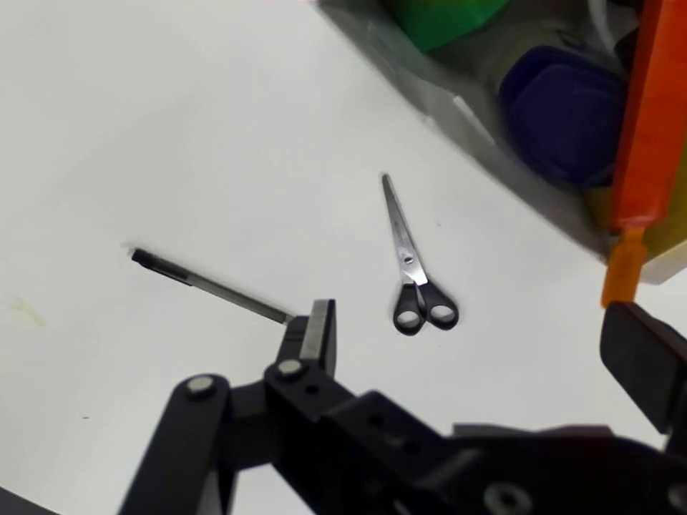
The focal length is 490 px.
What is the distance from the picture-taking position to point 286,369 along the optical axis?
112 mm

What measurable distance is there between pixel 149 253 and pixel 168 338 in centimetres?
9.7

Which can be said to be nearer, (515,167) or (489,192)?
(515,167)

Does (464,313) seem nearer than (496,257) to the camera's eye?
No

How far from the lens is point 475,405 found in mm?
457

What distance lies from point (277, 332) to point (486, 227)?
0.192 metres

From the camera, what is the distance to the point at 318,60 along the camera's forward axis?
0.259m

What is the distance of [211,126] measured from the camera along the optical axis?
291 millimetres

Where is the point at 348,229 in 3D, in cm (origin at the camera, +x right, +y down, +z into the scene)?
(0.4, -1.9, 33.3)

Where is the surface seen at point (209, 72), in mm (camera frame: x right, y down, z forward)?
(-72, -100, 269)

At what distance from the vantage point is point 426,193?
1.011ft

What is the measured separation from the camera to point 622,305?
0.142m

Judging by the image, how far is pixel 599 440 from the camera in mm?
84

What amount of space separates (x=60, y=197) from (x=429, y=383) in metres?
0.323

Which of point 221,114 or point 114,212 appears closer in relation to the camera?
point 221,114

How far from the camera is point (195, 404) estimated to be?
103 millimetres

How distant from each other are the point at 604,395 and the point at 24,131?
1.606 ft
